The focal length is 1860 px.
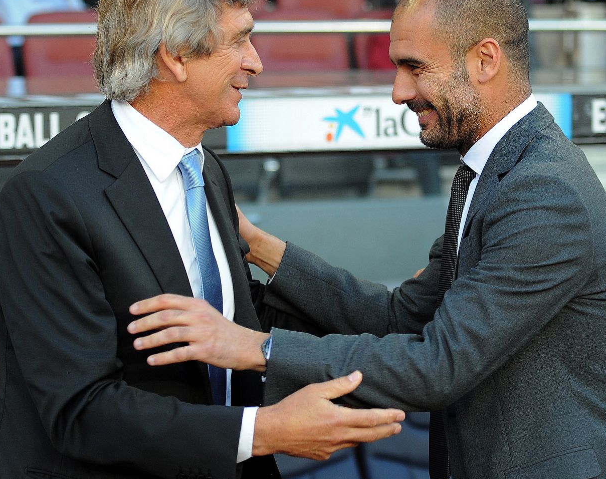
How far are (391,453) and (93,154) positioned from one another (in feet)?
18.1

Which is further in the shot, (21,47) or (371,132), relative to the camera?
(21,47)

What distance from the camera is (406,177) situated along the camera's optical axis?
11.4 metres

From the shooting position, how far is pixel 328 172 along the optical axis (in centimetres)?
1161

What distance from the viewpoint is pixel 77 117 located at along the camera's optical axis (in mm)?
5954

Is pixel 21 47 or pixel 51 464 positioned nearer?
pixel 51 464

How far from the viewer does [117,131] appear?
3.62 meters

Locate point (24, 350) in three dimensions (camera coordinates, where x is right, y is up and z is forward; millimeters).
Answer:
(-495, -198, 3318)

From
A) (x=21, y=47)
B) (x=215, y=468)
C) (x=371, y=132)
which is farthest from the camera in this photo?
(x=21, y=47)

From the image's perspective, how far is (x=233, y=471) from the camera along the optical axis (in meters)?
3.37

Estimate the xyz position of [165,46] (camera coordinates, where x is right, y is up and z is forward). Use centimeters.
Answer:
(-26, 36, 352)

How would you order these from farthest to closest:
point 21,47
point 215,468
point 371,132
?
point 21,47 > point 371,132 > point 215,468

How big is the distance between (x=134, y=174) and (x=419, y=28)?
682 millimetres

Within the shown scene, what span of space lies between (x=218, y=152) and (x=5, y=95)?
0.93 m

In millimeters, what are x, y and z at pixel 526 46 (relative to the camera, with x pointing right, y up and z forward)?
(470, 405, 3911)

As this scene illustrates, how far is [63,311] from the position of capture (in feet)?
10.7

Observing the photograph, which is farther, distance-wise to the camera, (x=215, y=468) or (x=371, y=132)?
(x=371, y=132)

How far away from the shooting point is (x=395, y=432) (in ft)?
11.4

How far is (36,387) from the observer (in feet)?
10.9

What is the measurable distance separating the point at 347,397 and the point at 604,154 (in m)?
9.56

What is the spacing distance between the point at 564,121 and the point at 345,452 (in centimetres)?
270

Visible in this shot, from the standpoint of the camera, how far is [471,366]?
345 cm

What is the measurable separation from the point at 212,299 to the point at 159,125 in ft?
1.20
